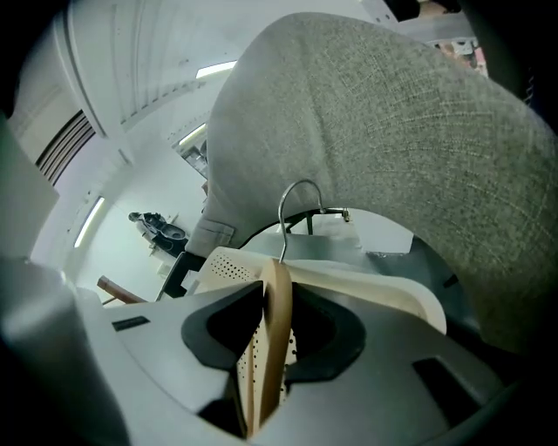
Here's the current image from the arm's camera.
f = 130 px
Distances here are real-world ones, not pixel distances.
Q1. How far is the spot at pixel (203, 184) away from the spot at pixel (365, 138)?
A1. 402.7 cm.

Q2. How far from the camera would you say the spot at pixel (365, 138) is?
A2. 8.9 cm.

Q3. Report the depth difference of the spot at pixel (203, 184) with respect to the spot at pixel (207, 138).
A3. 315.1 cm.

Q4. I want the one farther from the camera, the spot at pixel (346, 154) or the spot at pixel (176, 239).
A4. The spot at pixel (176, 239).

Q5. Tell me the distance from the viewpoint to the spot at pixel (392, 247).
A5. 49.0 cm.

